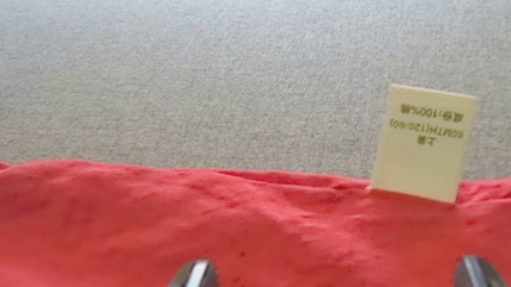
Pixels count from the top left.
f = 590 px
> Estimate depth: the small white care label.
Approximately 17.3 centimetres
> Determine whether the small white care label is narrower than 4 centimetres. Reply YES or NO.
YES
